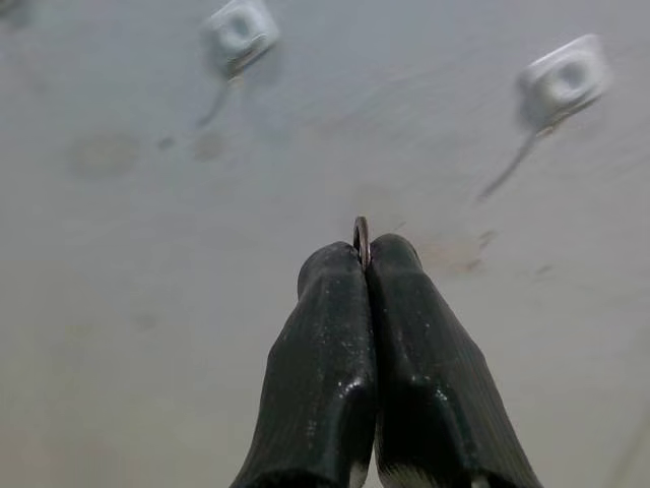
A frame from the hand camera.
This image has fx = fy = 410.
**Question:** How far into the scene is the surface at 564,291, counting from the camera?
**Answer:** Estimated at 345 mm.

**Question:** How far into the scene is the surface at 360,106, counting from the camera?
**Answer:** Estimated at 345 mm.

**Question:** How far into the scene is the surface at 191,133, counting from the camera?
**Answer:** Estimated at 371 mm.

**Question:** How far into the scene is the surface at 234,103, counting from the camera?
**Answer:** Estimated at 351 mm.

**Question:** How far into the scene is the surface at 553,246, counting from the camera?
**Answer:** Estimated at 338 mm.

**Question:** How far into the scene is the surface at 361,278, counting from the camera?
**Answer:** Estimated at 76 mm.

